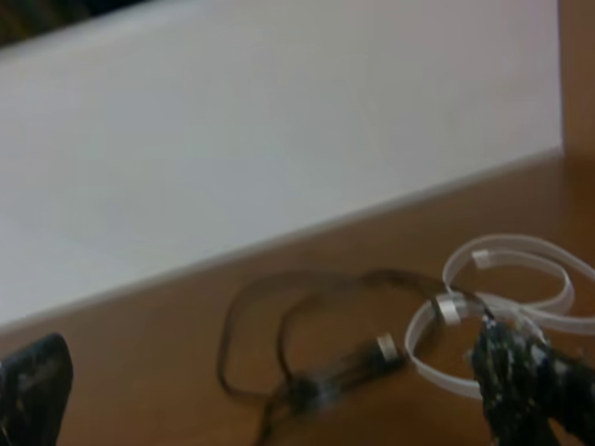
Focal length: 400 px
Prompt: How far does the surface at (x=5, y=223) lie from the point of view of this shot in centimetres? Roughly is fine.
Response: 54 cm

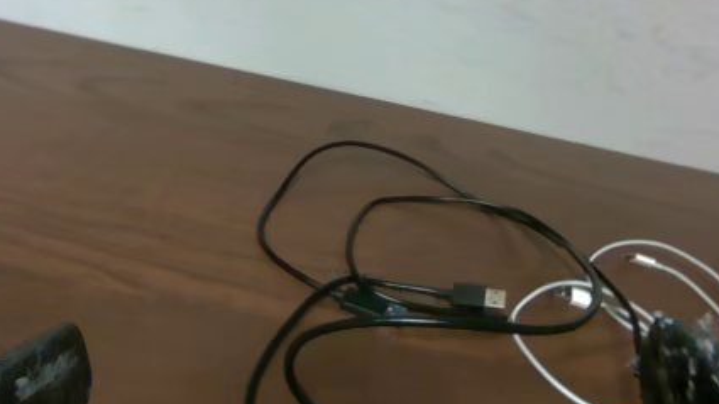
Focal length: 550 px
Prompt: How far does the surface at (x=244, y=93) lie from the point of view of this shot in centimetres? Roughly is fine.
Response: 54 cm

